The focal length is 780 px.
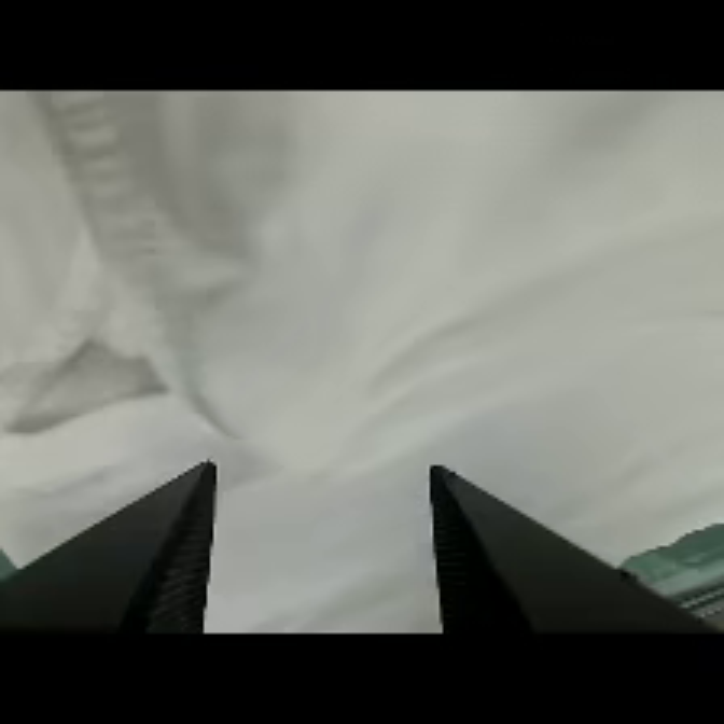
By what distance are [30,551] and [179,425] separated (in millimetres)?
62

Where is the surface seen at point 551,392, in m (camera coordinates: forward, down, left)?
(0.275, 0.006, -0.076)

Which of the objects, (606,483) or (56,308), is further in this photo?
(606,483)

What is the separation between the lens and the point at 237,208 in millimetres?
171

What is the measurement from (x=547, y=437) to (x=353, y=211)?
15.3 cm

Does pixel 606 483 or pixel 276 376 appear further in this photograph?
pixel 606 483

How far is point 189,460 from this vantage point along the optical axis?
8.88 inches

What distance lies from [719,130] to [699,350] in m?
0.108

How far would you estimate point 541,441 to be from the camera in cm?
29.8

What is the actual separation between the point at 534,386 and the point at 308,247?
0.116 m

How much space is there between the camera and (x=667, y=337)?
28.0 centimetres

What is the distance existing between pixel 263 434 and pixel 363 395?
3.2cm

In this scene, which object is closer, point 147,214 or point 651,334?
point 147,214

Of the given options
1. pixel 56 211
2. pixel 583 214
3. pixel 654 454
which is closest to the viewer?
pixel 56 211

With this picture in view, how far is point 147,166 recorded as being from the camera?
6.13 inches

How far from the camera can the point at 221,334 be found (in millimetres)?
195

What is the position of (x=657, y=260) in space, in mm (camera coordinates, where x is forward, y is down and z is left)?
(242, -36, -100)

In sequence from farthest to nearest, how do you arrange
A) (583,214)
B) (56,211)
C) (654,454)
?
(654,454) → (583,214) → (56,211)

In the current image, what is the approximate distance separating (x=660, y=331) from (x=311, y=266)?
0.483ft

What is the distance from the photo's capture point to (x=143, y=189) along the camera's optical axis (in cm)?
15.9

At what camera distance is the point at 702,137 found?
20.9 centimetres

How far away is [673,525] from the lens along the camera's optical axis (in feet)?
1.382

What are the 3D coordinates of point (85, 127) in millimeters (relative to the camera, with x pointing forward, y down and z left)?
(146, -46, 47)
